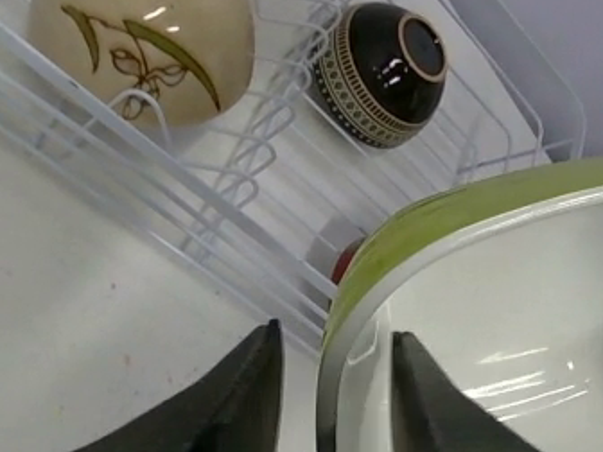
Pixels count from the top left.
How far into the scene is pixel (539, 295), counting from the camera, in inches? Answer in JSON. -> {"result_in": 6.7}
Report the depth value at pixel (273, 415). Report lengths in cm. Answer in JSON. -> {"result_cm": 13.0}
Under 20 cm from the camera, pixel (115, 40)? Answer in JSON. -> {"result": false}
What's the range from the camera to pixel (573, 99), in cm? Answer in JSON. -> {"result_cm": 74.8}
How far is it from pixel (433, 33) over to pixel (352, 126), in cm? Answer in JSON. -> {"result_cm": 9.3}
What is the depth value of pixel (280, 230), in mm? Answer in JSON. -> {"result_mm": 486}
